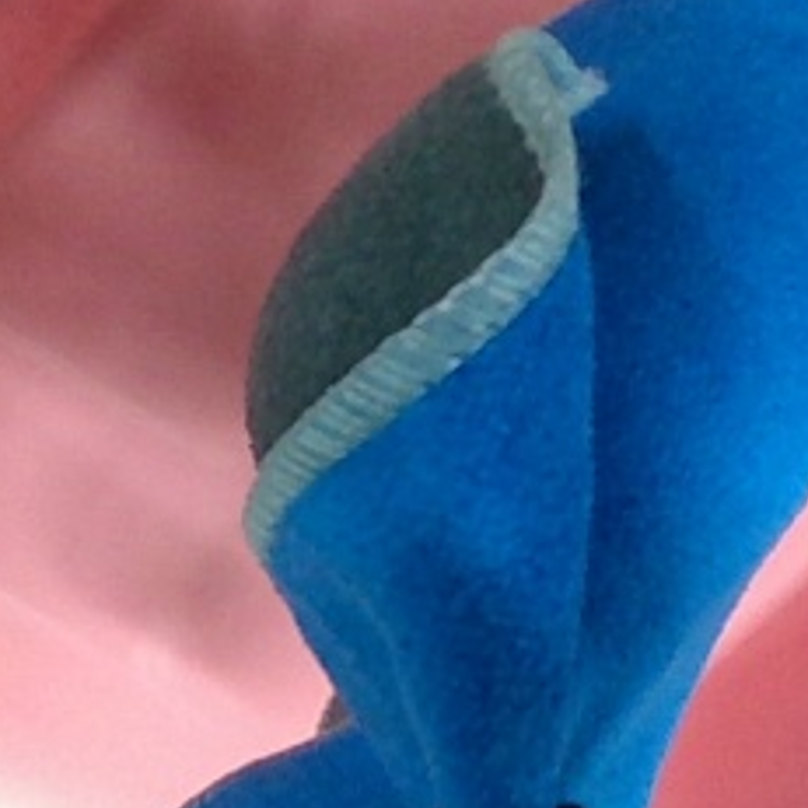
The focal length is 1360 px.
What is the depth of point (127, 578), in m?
0.341
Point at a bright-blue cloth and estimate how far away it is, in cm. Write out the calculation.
Location: (575, 337)
Endpoints: (257, 360), (731, 601)
Size in pixels = √((731 − 257)² + (601 − 360)²) = 532 px
Actual size ≈ 6.0 cm
Depth = focal length × actual size ÷ size in pixels = 1360 × 6.0 ÷ 532 = 15.3 cm
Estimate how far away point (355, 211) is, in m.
0.158
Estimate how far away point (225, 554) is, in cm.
34.1
